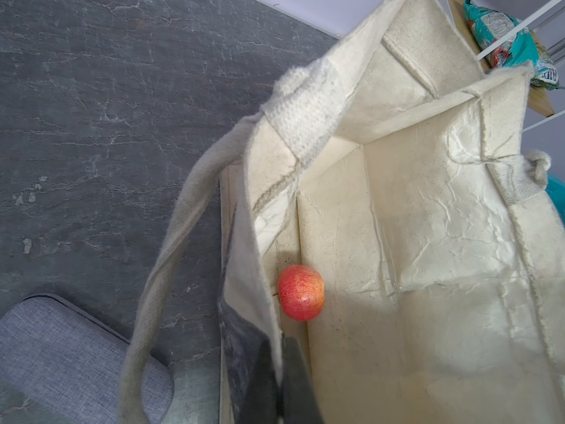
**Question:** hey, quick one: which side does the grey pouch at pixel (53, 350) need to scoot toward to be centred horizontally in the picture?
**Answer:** right

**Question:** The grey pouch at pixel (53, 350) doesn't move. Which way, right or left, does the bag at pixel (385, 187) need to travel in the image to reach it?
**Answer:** left

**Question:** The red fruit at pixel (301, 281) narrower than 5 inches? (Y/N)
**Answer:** Y

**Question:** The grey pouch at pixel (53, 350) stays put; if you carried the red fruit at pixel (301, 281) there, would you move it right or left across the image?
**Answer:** left

